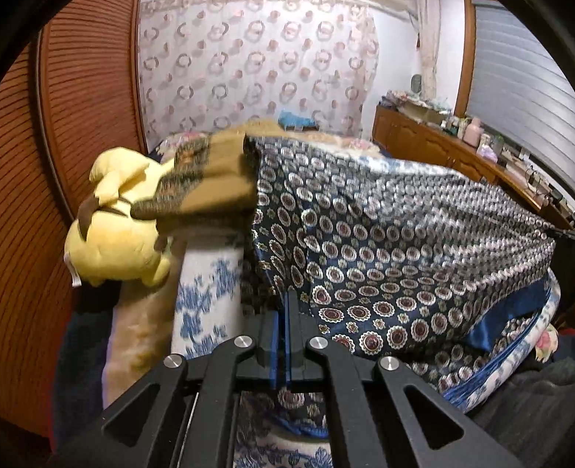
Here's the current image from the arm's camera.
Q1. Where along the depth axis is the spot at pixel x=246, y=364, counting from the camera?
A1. 68 millimeters

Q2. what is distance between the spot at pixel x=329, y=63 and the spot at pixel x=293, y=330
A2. 2282 millimeters

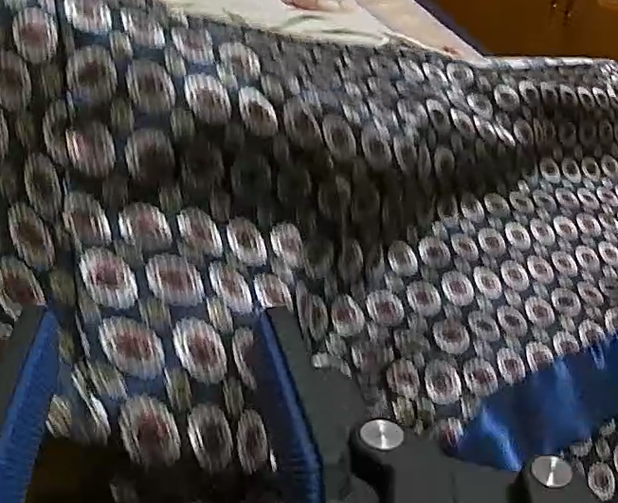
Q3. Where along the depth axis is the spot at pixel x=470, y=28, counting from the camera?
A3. 1801 millimeters

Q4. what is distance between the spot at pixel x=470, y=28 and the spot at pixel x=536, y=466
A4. 1946 millimeters

